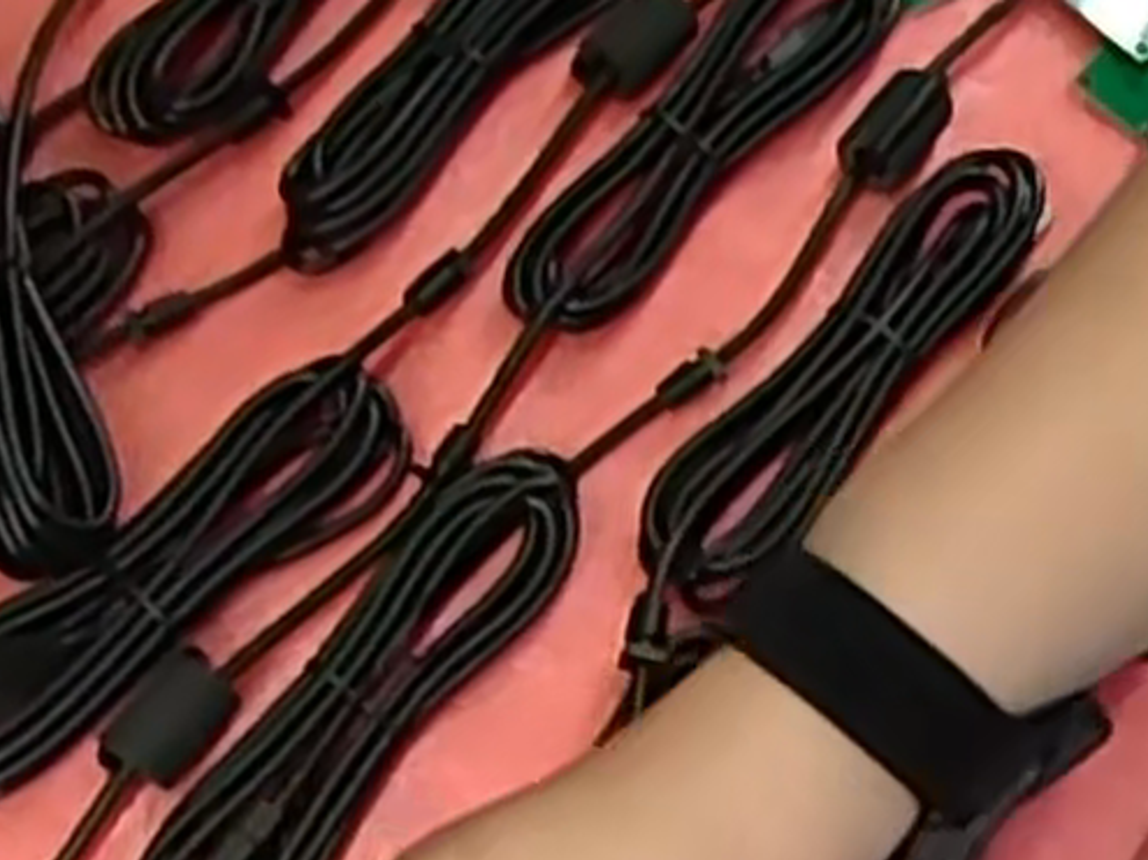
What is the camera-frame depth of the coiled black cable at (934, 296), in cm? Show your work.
Opposite edges: (1035, 163), (648, 588)
True size parallel to the image plane ≈ 15.2 cm
Apparent size = √((1035 - 648)² + (588 - 163)²) = 575 px
Focal length ≈ 1840 px
Distance from the camera = focal length · true size / apparent size = 1840 · 15.2 / 575 = 48.6 cm
